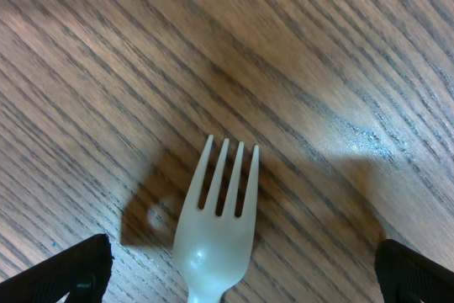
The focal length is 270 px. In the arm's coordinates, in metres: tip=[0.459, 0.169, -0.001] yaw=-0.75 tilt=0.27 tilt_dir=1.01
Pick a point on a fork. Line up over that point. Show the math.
Fork: pixel (213, 236)
Where the gripper would land: (243, 248)
Gap right in the image ≈ -0.010 m
Gap up in the image ≈ 0.005 m
Image right, in the arm's axes = (cos(yaw), sin(yaw)) = (cos(-0.75), sin(-0.75)) = (0.732, -0.682)
Image up, in the arm's axes = (-sin(yaw), cos(yaw)) = (0.682, 0.732)
Move = gap right · image right + gap up · image up = -0.010 · (0.732, -0.682) + 0.005 · (0.682, 0.732) = (-0.004, 0.010) m
New position = tip + move = (0.459, 0.169) + (-0.004, 0.010) = (0.455, 0.179) m
Length of the move = √((-0.004)² + 0.010²) = 0.011 m
Lined up before the move (within 0.02 m)? 0.011 < 0.02, so yes
